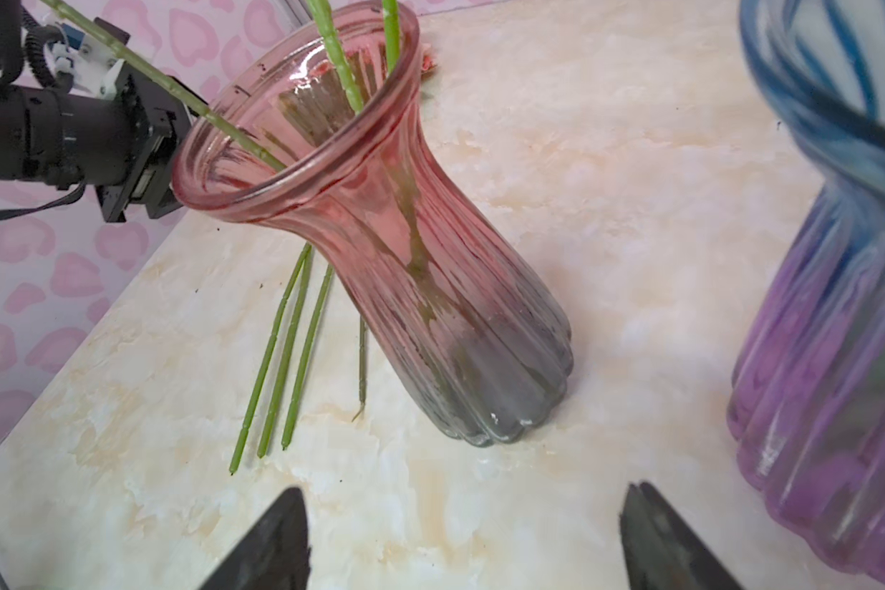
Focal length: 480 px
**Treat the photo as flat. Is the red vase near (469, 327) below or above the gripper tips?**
above

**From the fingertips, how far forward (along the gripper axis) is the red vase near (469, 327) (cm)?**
11.9cm

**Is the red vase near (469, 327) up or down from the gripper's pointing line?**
down

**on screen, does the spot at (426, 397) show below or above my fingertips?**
above

